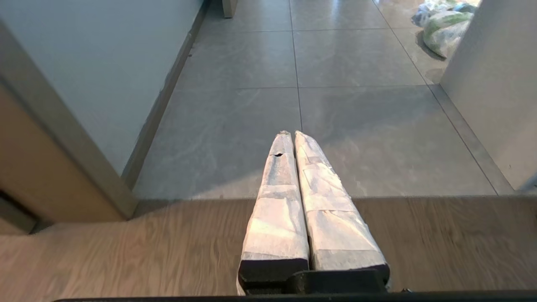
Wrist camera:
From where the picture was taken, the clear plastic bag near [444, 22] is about 142.0 centimeters away.
